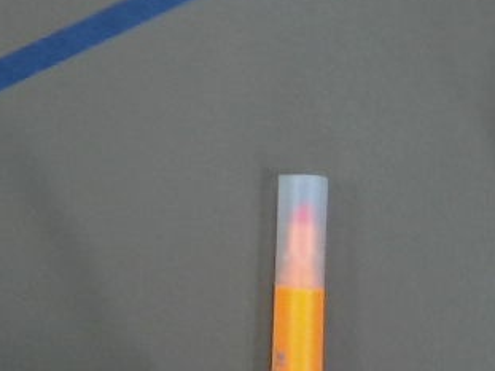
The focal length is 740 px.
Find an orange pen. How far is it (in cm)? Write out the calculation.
Location: (296, 352)
Opposite edges: (273, 355), (322, 356)
Span in the image = √((322 − 273)² + (356 − 355)²) = 49 px
Actual span ≈ 1.5 cm
Depth = focal length × actual span ÷ span in the image = 740 × 1.5 ÷ 49 = 22.7 cm
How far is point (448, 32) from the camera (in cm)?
25.0
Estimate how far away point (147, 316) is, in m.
0.241
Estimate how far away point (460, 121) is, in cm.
24.7
